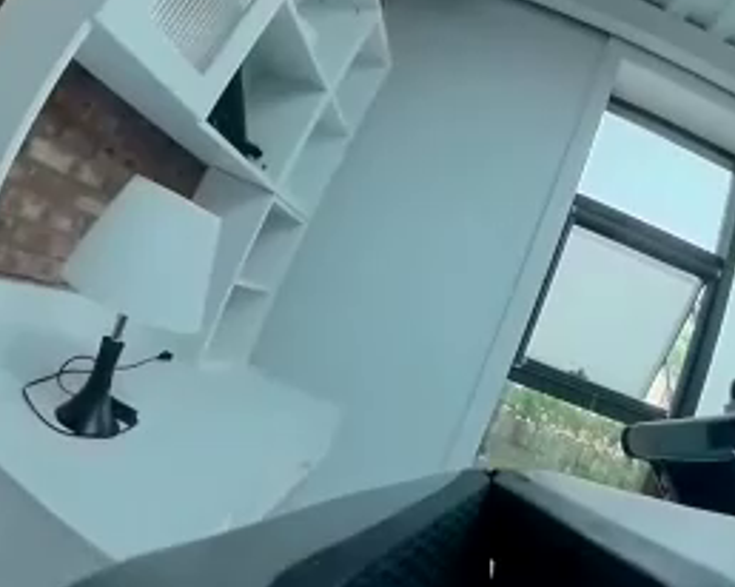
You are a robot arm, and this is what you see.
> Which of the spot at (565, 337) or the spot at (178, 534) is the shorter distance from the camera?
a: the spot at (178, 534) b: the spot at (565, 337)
a
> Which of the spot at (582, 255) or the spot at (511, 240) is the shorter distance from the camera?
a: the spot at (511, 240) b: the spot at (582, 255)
a
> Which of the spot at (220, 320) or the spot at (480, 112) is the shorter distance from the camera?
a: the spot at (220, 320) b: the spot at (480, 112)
a
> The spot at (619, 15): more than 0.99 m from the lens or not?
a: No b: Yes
b
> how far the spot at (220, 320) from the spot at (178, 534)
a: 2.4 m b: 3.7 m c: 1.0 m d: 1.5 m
c
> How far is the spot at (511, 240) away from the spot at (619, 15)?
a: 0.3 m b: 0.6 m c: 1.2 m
c
